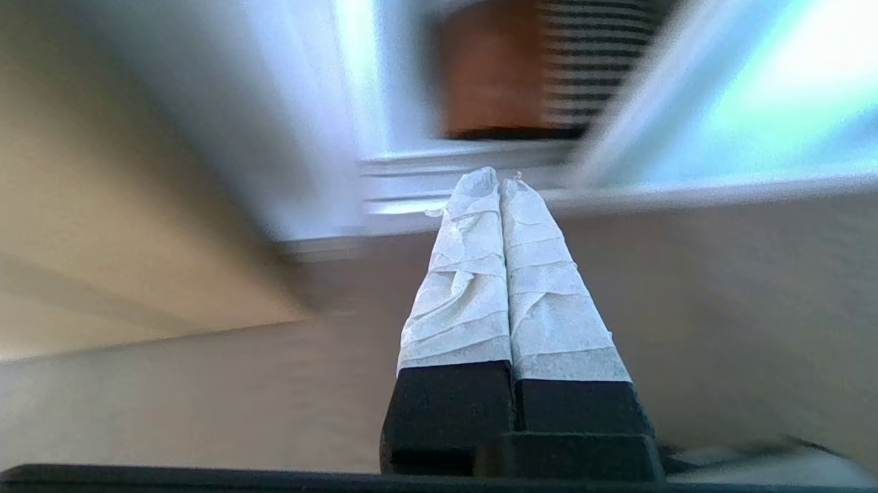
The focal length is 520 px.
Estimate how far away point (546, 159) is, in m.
0.826
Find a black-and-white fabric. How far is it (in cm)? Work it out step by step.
Pixel: (615, 35)
Edge pixels: (546, 29), (656, 22)
Size in the image = sqrt((656 - 546)**2 + (29 - 22)**2) = 110 px
Physical size ~ 17.5 cm
Depth = focal length * physical size / size in the image = 520 * 17.5 / 110 = 82.7 cm
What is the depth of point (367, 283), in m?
0.836
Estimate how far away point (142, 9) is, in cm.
31.7
